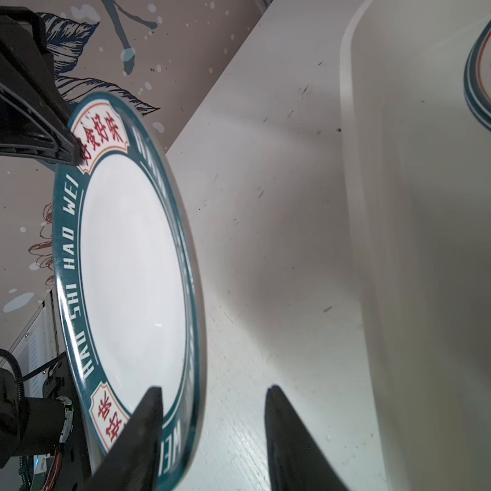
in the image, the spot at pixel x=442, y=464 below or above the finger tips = below
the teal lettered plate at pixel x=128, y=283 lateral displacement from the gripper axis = 4 cm to the left
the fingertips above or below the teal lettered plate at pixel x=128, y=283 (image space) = below
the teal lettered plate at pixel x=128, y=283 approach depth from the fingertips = 6 cm
